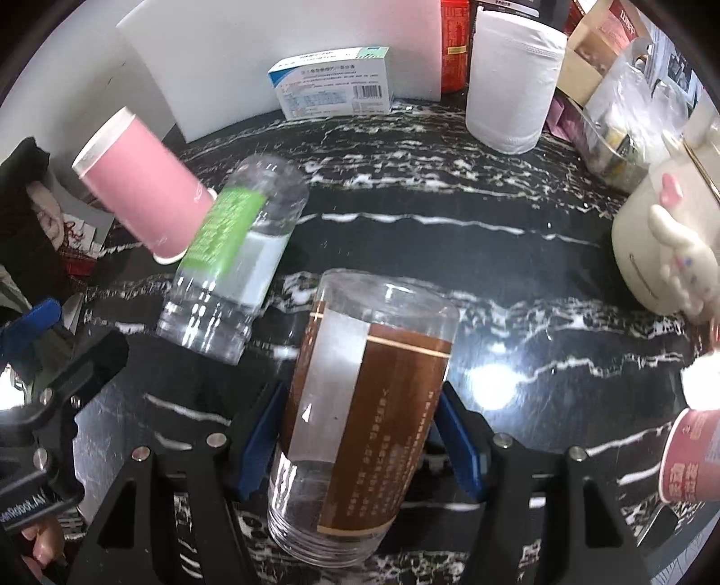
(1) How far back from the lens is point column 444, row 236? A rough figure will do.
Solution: roughly 0.18 m
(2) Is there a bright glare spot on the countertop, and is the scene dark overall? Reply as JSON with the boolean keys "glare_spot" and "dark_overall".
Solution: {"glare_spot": true, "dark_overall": false}
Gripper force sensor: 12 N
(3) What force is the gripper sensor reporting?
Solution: The gripper force sensor reads 12 N.
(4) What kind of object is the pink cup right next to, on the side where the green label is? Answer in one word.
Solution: Bottle
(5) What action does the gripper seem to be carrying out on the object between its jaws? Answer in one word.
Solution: Grasping
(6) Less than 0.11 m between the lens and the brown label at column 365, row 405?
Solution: yes
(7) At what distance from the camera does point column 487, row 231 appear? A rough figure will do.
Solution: roughly 0.18 m
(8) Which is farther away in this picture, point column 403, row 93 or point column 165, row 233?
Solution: point column 403, row 93
